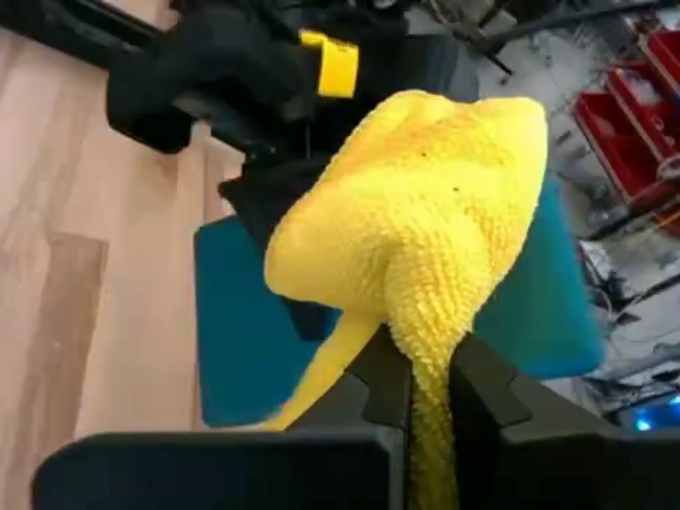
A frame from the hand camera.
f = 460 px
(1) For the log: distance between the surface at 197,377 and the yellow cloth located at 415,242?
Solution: 31.7cm.
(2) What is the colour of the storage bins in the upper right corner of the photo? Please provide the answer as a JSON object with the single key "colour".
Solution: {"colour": "red"}
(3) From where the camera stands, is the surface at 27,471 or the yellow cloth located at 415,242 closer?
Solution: The yellow cloth located at 415,242.
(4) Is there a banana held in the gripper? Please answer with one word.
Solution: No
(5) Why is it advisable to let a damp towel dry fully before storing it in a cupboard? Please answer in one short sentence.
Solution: Drying it fully helps to prevent mildew and unpleasant odours.
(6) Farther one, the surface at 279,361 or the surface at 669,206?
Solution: The surface at 669,206.
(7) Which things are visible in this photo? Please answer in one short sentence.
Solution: The photo shows a yellow cloth, black gripper jaws, black robotic equipment, a teal flat object, a wooden surface and red bins.
